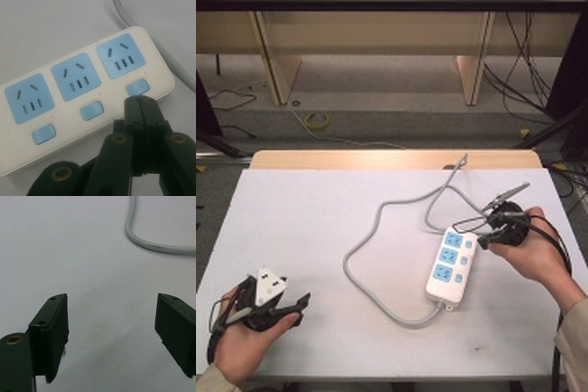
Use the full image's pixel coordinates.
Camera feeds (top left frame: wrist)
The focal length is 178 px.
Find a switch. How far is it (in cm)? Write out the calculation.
Location: (137, 87)
Opposite edges: (128, 92), (147, 83)
Size in pixels = √((147 − 128)² + (92 − 83)²) = 21 px
True size ≈ 1.7 cm
Distance = focal length × true size ÷ size in pixels = 178 × 1.7 ÷ 21 = 14.4 cm
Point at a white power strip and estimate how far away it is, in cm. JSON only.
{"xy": [68, 98], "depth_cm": 14.6}
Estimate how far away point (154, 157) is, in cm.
7.9
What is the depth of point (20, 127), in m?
0.141
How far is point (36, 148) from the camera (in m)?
0.138
